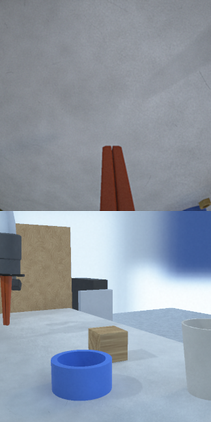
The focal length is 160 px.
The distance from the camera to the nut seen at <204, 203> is 25 centimetres.
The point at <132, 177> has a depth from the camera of 20 centimetres.
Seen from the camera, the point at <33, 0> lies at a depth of 10 centimetres.
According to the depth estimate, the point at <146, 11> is 10 centimetres from the camera.
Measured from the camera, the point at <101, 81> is 13 centimetres away.
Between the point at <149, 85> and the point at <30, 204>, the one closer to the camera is the point at <149, 85>.
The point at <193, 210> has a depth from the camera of 27 centimetres.
